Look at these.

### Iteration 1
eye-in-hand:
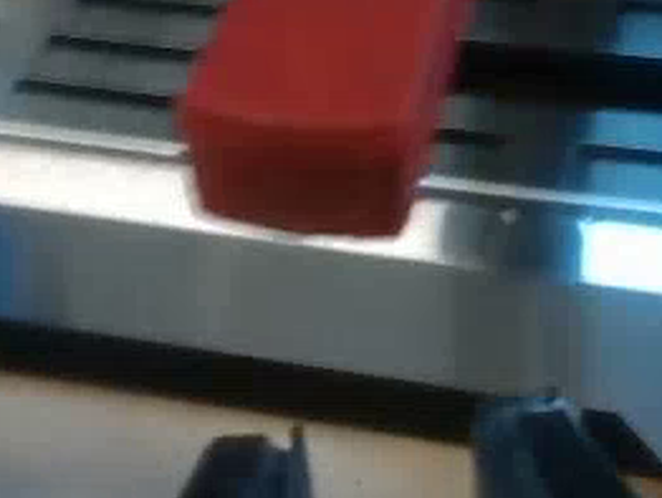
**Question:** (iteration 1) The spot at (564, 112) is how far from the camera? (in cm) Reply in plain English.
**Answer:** Roughly 28.3 cm from the viewpoint.


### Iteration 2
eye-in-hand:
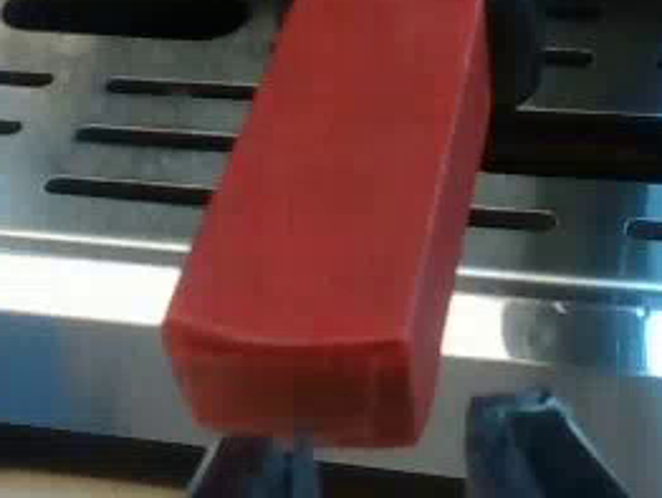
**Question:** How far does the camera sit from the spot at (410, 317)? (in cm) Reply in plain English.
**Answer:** Close to 12.3 cm.

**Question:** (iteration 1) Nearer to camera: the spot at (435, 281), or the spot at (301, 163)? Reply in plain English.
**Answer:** The spot at (301, 163), I think.

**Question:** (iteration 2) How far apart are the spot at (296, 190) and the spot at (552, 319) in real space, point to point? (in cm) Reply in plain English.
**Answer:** Roughly 12.6 cm.

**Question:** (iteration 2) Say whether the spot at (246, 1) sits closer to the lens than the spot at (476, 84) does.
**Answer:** No

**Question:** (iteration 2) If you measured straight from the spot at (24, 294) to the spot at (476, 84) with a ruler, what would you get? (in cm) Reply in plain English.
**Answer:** Somewhere around 15.0 cm.

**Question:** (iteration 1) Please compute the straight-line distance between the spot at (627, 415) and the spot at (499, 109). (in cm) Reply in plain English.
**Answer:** The distance is about 6.1 cm.

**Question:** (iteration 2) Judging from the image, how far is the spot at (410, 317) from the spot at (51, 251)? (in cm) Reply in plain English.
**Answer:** The distance is about 16.8 cm.

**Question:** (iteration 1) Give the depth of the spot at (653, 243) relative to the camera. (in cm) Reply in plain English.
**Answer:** 25.8 cm from the camera.

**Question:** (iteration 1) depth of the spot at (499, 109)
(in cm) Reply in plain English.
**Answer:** 28.6 cm from the camera.

